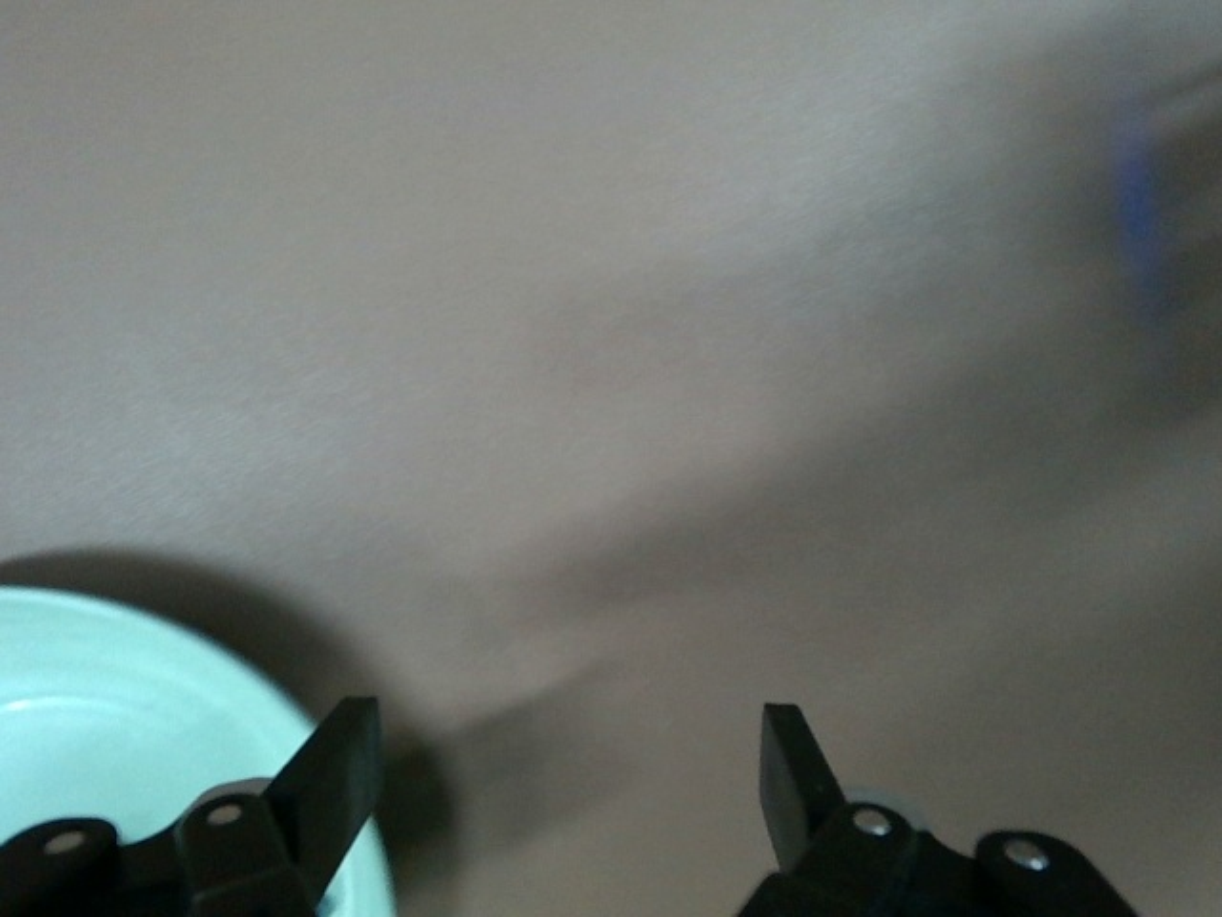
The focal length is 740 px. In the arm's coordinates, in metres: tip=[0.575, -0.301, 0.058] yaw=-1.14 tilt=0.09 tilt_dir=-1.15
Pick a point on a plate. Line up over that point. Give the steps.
Plate: at (128, 715)
Going straight down, the gripper lands at: (564, 651)
Offset right in the picture ≈ -0.126 m
Offset up in the picture ≈ -0.011 m
Picture right, in the arm's axes = (cos(yaw), sin(yaw)) = (cos(-1.14), sin(-1.14)) = (0.418, -0.909)
Picture up, in the arm's axes = (-sin(yaw), cos(yaw)) = (0.909, 0.418)
Move = offset right × picture right + offset up × picture up = -0.126 × (0.418, -0.909) + (-0.011) × (0.909, 0.418) = (-0.063, 0.110) m
Target = tip + move = (0.575, -0.301) + (-0.063, 0.110) = (0.512, -0.191) m
Length of the move = √((-0.063)² + 0.110²) = 0.127 m
Lined up before moving (within 0.02 m)? 0.127 ≥ 0.02, so no
